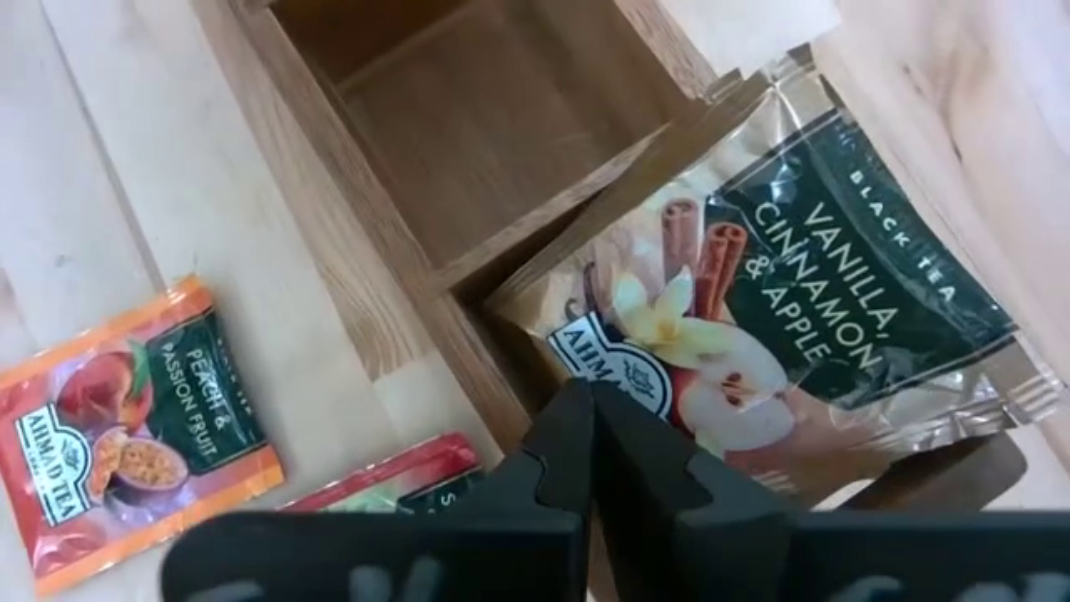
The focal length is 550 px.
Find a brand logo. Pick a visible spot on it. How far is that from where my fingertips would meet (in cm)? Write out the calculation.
Where the fingertips would meet: pixel (591, 397), depth ≈ 10.9 cm
Brand logo: pixel (627, 383), depth ≈ 9.9 cm
Ahead = object depth - fingertip depth = 9.9 - 10.9 = -1.0 cm
Right of the fingertips ≈ 0.6 cm
Down from the fingertips ≈ -0.4 cm
Distance = √(ahead² + right² + down²) = √((-1.0)² + 0.6² + (-0.4)²) = 1.2 cm
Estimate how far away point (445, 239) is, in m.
0.155
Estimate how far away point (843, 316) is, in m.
0.086
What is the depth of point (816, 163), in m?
0.085
